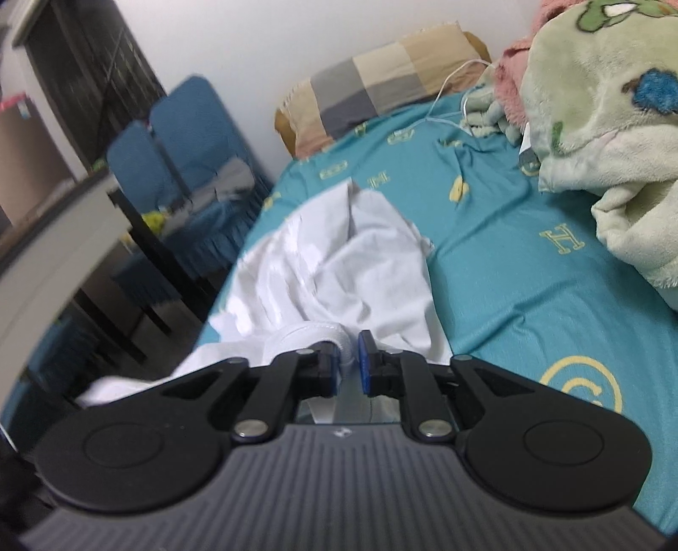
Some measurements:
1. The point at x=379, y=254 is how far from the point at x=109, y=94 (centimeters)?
187.6
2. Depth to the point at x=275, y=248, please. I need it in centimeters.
32.5
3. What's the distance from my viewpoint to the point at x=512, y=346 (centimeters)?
22.6
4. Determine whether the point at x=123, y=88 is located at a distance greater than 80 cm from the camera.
Yes
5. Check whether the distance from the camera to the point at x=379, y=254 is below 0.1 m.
No
